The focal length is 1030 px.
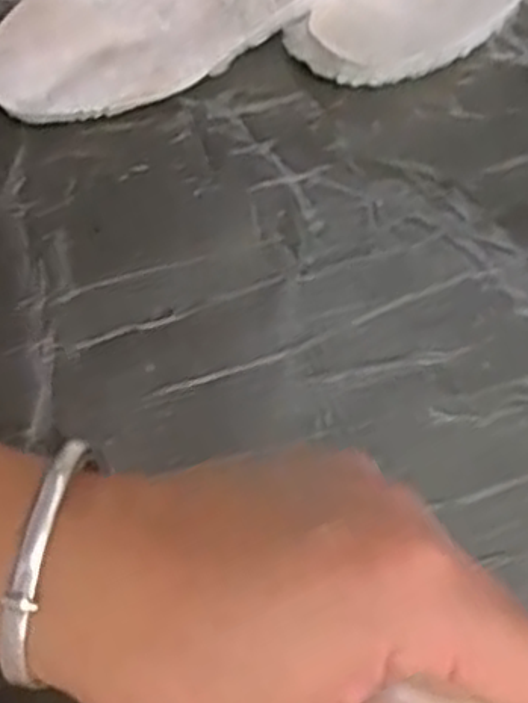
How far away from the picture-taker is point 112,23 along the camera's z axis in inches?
21.95

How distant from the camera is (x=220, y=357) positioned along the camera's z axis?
0.486 m

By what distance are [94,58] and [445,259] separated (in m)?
0.214

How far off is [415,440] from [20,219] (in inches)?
8.68

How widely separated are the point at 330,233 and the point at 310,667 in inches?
13.58

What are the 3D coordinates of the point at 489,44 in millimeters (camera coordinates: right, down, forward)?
(121, -168, 585)

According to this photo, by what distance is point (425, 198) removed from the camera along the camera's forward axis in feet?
1.768

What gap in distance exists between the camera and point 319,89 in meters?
0.573

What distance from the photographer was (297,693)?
0.679ft

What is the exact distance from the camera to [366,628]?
0.677ft

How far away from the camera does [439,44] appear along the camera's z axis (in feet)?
1.867

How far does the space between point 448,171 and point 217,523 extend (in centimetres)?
37.0

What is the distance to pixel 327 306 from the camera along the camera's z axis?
50.2 centimetres

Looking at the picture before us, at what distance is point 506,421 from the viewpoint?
0.482m

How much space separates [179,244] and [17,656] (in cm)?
31.9

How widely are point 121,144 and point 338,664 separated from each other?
1.275 ft

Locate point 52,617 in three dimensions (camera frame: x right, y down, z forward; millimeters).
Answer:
(-45, 56, 215)

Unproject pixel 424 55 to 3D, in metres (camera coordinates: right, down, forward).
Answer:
(0.083, -0.157, 0.565)
